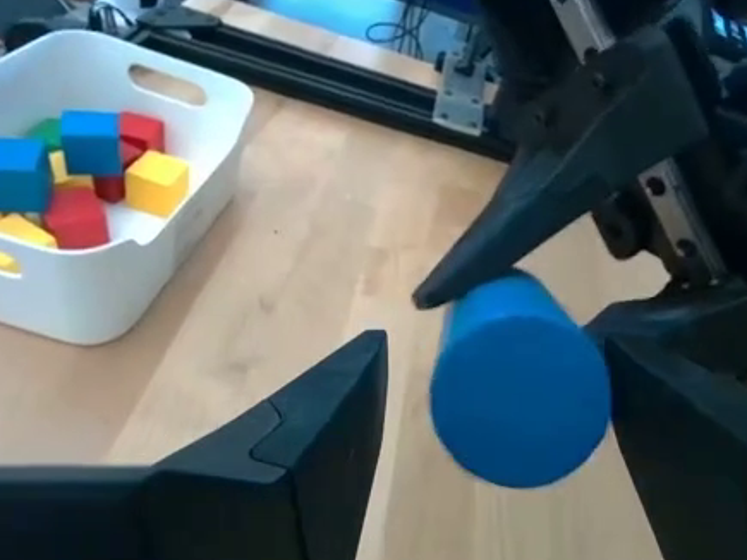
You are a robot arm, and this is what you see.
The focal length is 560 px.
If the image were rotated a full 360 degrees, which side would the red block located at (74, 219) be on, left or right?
left
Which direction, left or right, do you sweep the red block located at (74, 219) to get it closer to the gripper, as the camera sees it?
right
